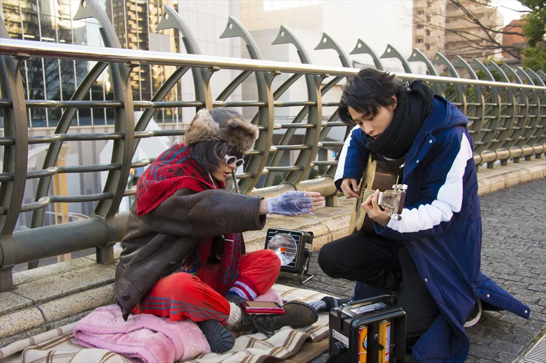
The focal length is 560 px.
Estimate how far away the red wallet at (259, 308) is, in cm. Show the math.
Opposite edges: (242, 307), (283, 307)
Physical size ≈ 22.8 cm
Apparent size = 283 - 242 = 41 px
Depth = focal length · physical size / apparent size = 560 · 22.8 / 41 = 311.4 cm
